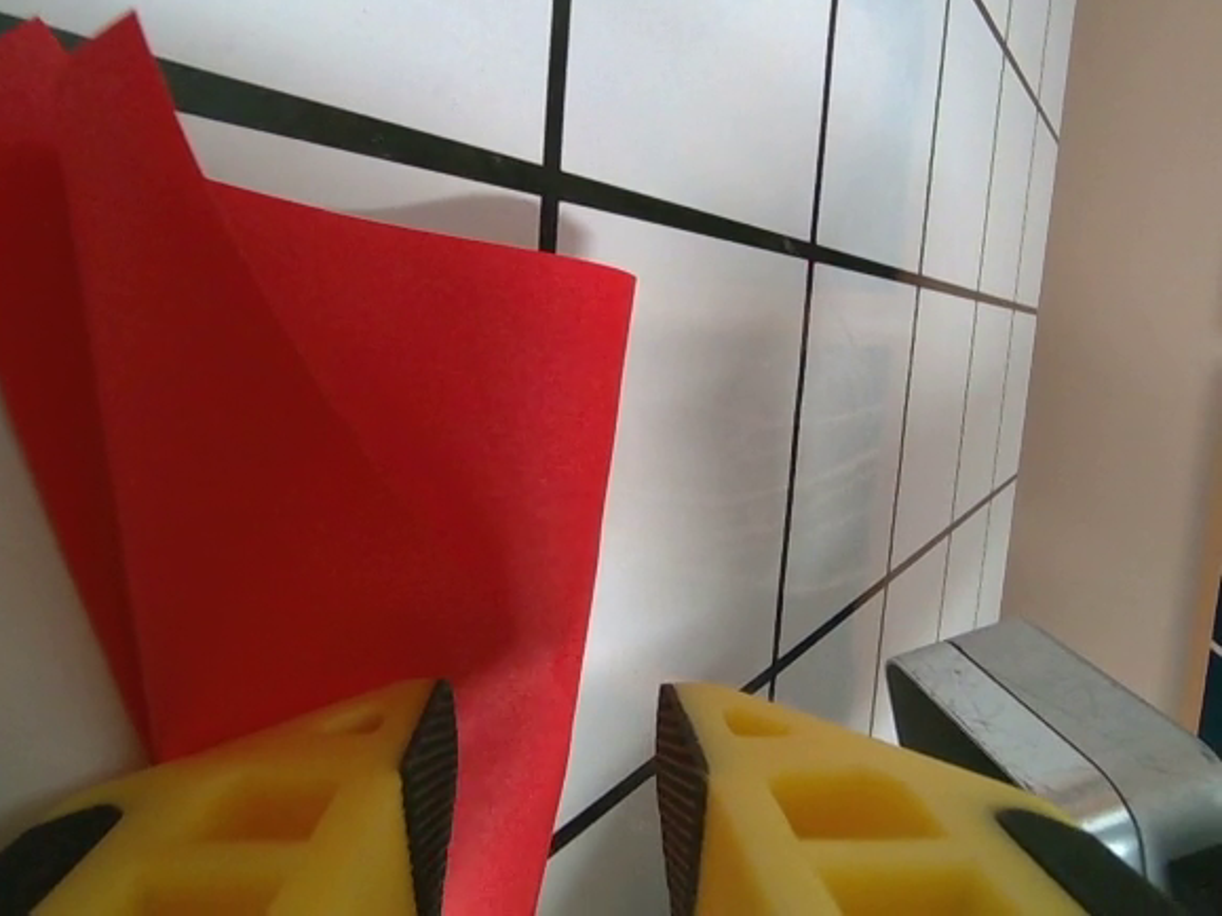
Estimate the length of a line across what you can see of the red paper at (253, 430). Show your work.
Physical span ≈ 4.7 cm
Edge pixels: (120, 687), (362, 222)
Span in the image = √((362 - 120)² + (687 - 222)²) = 524 px
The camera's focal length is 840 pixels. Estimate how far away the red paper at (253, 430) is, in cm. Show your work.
Distance from the camera = focal length · physical span / span in the image = 840 · 4.7 / 524 = 7.5 cm
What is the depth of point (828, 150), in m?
0.19
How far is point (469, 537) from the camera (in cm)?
9.6
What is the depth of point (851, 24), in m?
0.20
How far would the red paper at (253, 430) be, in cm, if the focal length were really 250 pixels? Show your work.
Distance from the camera = focal length · physical span / span in the image = 250 · 4.7 / 524 = 2.2 cm
